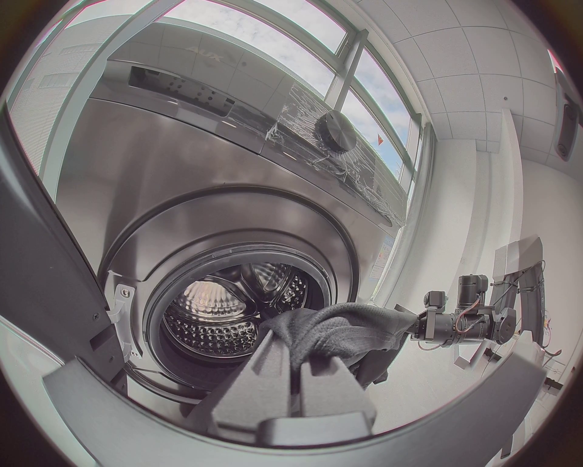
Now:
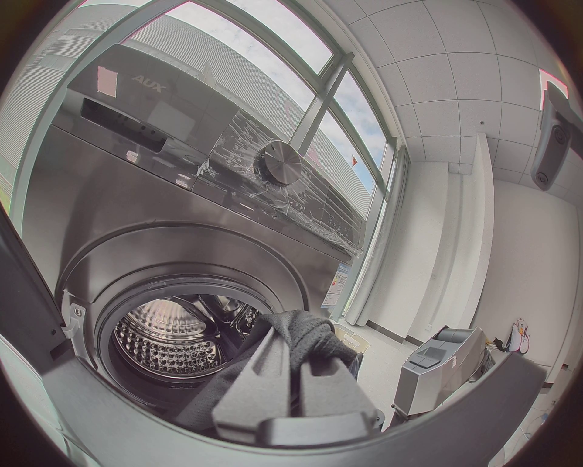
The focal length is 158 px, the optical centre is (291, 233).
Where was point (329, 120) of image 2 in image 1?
[351, 99]
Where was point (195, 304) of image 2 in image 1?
[237, 284]
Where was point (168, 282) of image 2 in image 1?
[234, 250]
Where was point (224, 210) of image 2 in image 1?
[291, 174]
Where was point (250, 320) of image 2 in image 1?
[289, 299]
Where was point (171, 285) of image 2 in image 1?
[237, 253]
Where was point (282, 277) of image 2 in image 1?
[337, 246]
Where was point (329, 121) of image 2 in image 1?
[351, 100]
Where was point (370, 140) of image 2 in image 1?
[393, 118]
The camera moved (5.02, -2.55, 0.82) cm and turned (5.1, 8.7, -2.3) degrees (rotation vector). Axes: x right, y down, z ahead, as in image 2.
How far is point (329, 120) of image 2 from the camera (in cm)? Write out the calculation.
In image 1: (351, 99)
Lens distortion: too large to triangulate
Depth by eye ~ 119.3 cm
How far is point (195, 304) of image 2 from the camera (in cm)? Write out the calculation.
In image 1: (237, 284)
Lens distortion: too large to triangulate
Depth by eye ~ 42.9 cm
